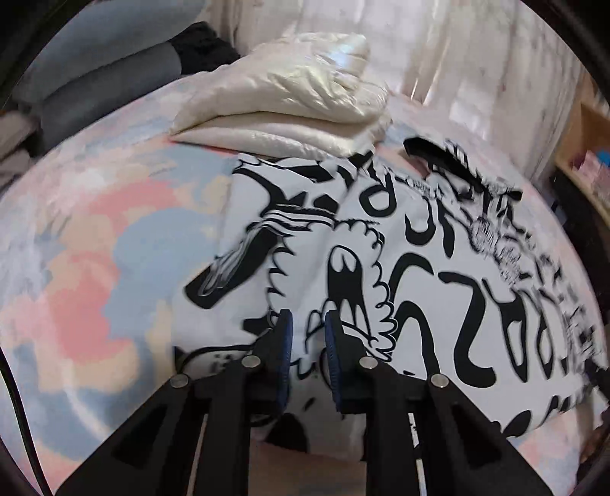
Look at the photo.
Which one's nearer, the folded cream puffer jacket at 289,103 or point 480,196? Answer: The folded cream puffer jacket at 289,103, it seems.
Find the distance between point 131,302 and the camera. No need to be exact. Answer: About 12cm.
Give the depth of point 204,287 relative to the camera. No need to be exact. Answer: It's 13cm away.
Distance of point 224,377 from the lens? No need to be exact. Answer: Roughly 7cm.
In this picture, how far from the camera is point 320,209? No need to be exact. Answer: Looks like 18cm.
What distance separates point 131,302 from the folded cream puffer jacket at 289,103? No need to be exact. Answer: roughly 24cm
